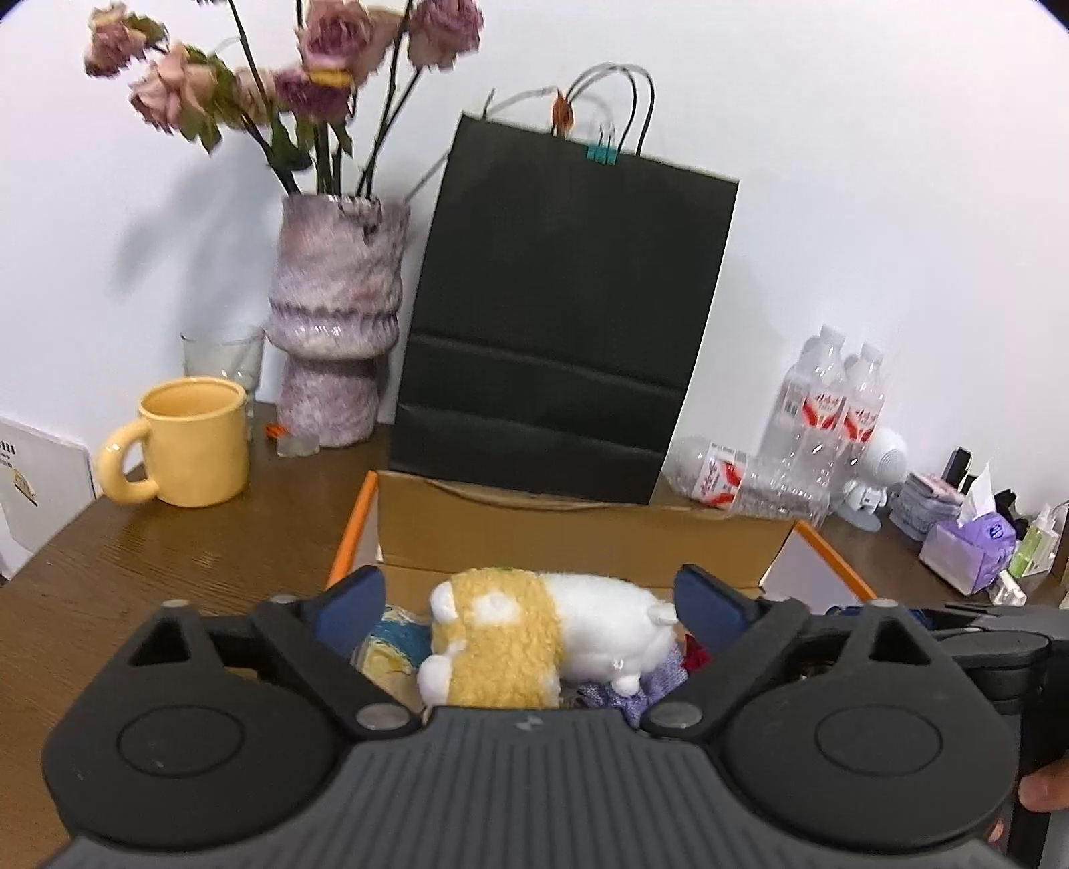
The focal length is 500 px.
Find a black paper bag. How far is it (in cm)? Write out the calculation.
Position in the image: (569, 276)
Endpoints: (417, 289), (696, 355)
Size in the image = √((696 - 417)² + (355 - 289)²) = 287 px
Physical size ≈ 25.0 cm
Depth = focal length · physical size / size in the image = 500 · 25.0 / 287 = 43.6 cm
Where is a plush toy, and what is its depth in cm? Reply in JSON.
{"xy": [506, 632], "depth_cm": 20.0}
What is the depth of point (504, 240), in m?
0.394
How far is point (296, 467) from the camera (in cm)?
42.3
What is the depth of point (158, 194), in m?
0.446
